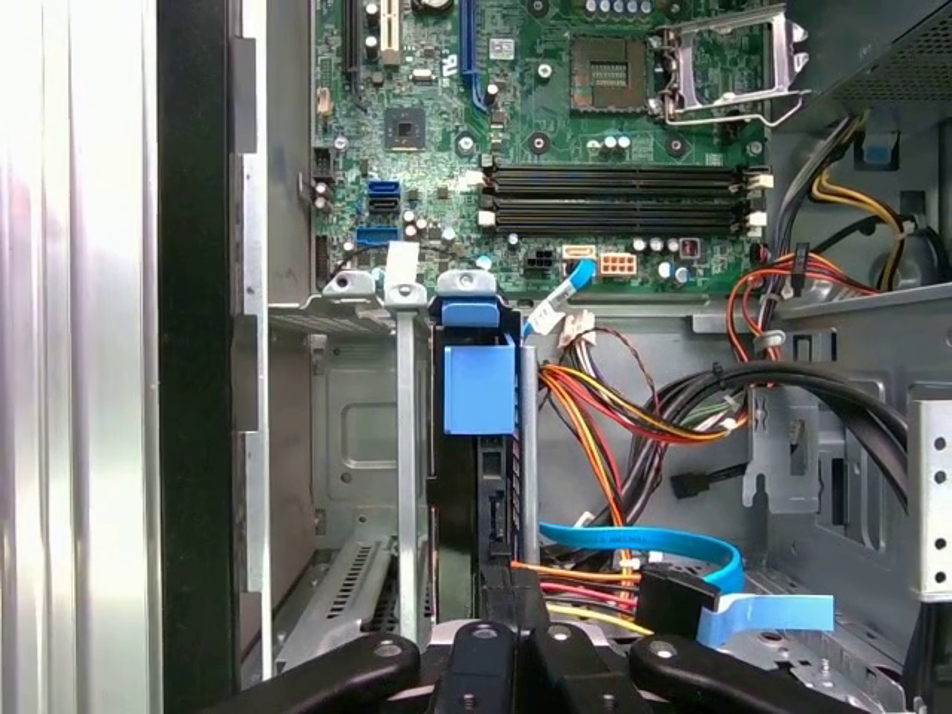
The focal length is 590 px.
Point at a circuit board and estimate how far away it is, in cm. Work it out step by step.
Location: (567, 66)
Edges: (316, 148), (763, 148)
Span in the image = 763 - 316 = 447 px
Actual span ≈ 23.9 cm
Depth = focal length × actual span / span in the image = 590 × 23.9 / 447 = 31.5 cm
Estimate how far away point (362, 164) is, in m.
0.308
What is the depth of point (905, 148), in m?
0.333
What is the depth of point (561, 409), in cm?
27.8
